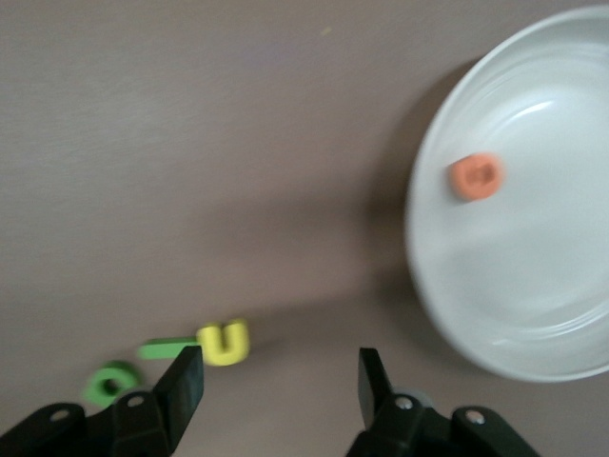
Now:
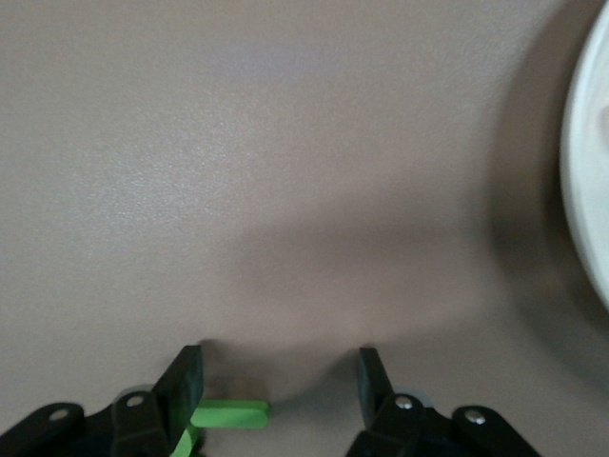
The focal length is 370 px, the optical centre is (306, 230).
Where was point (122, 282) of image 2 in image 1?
[79, 264]
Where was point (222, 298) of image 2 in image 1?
[163, 281]
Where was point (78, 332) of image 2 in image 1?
[38, 303]
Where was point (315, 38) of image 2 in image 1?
[249, 87]
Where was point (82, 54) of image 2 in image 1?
[48, 73]
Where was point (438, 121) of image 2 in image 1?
[335, 161]
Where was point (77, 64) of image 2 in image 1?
[44, 80]
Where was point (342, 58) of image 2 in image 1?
[268, 106]
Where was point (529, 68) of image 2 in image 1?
[402, 130]
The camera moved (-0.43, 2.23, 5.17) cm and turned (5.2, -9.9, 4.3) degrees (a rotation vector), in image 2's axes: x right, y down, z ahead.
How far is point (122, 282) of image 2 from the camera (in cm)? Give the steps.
In image 1: (79, 264)
Lens distortion: small
With the camera's turn undone = (79, 264) rotated by (-5.2, 9.9, -4.3) degrees = (161, 308)
Shift in x = 161 - 122 = 39 px
Pixels from centre = 161 - 306 = -145 px
Depth = (focal length * move right - pixels from centre * move ahead) / shift = (370 * (-0.43) - (-145) * 5.17) / 39 = (-159.1 - (-749.65)) / 39 = 590.55 / 39 = 15.1 cm
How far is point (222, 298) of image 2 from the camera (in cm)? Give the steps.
In image 1: (163, 281)
Lens distortion: small
With the camera's turn undone = (163, 281) rotated by (-5.2, 9.9, -4.3) degrees = (236, 320)
Shift in y = 320 - 298 = 22 px
Pixels from centre = 320 - 230 = 90 px
Depth = (focal length * move down - pixels from centre * move ahead) / shift = (370 * 2.23 - 90 * 5.17) / 22 = (825.1 - 465.3) / 22 = 359.8 / 22 = 16.4 cm
